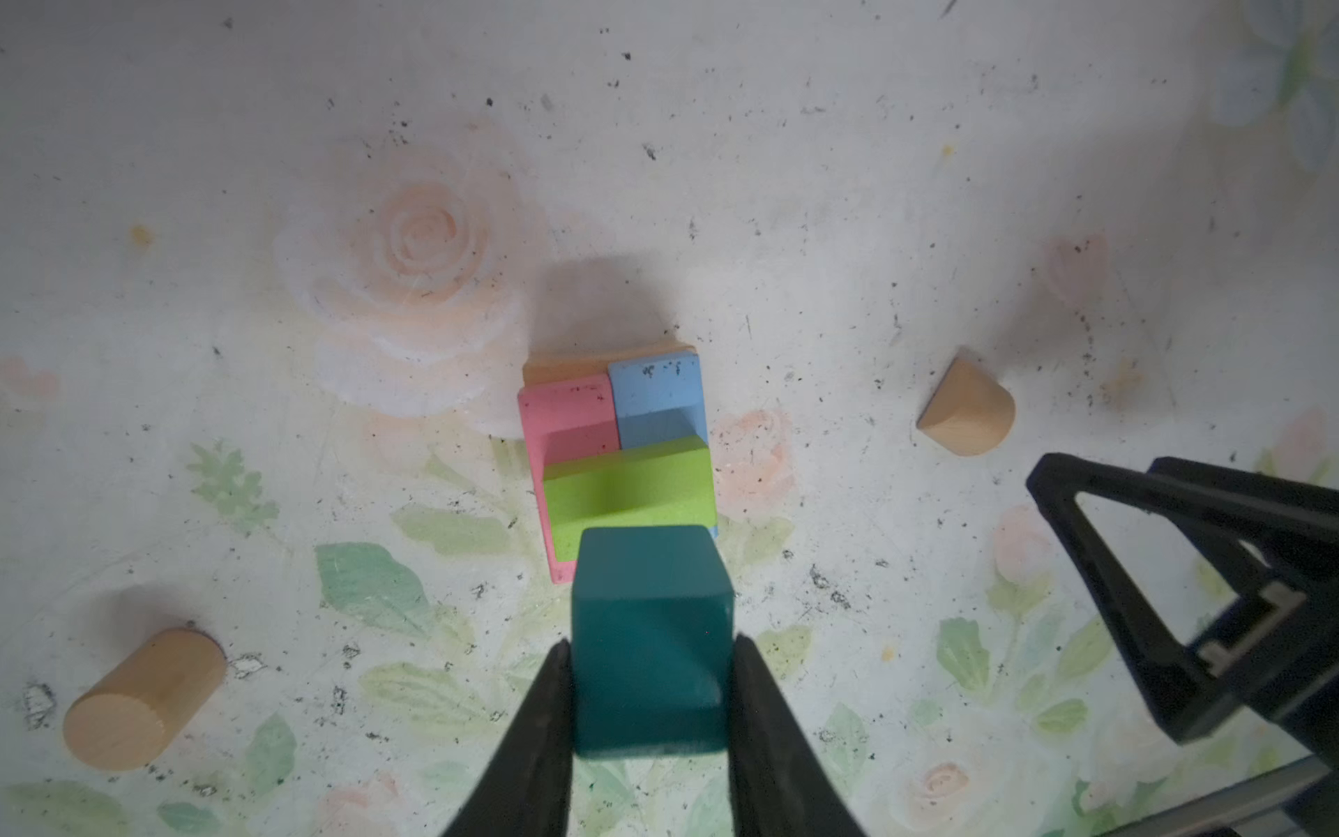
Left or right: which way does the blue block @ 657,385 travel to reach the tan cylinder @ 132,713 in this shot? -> Left.
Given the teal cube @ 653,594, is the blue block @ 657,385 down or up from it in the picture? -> Up.
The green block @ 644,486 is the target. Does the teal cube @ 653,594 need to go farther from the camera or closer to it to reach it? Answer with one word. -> Farther.
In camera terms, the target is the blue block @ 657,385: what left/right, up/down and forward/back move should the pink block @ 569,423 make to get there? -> 1.1 in right, then 0.4 in up, then 0.1 in forward.
